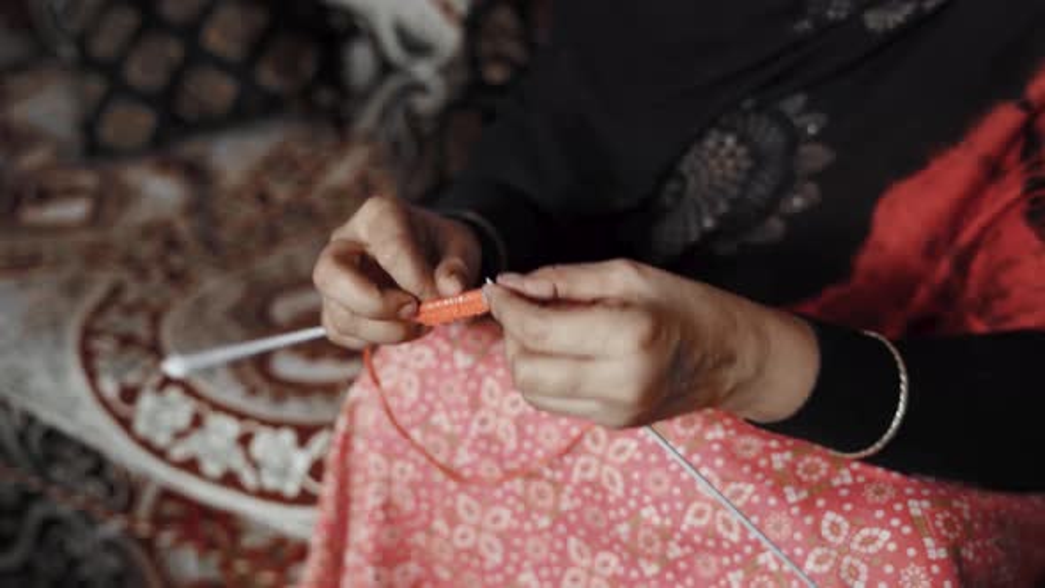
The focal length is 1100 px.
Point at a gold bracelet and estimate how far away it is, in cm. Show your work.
Location: (898, 406)
Edges: (874, 454), (898, 349)
Span in the image = √((898 - 874)² + (454 - 349)²) = 108 px
Real span ≈ 6.0 cm
Distance from the camera = focal length · real span / span in the image = 1100 · 6.0 / 108 = 61.1 cm
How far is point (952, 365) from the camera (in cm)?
61.9
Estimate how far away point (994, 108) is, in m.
0.674
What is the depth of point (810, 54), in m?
0.729
